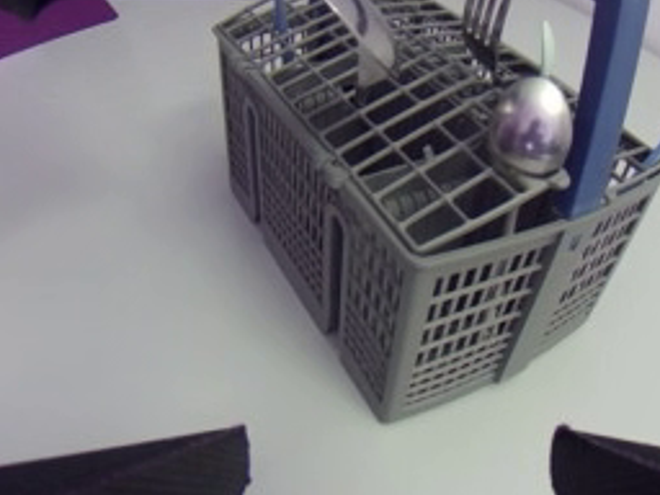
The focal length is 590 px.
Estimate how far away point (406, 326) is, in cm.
21.9
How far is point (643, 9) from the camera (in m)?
0.162
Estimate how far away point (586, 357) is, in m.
0.326
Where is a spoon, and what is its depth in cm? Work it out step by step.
Pixel: (532, 114)
Opposite edges: (488, 127), (573, 127)
Apparent size = 573 − 488 = 85 px
True size ≈ 2.9 cm
Distance = focal length × true size ÷ apparent size = 590 × 2.9 ÷ 85 = 20.1 cm
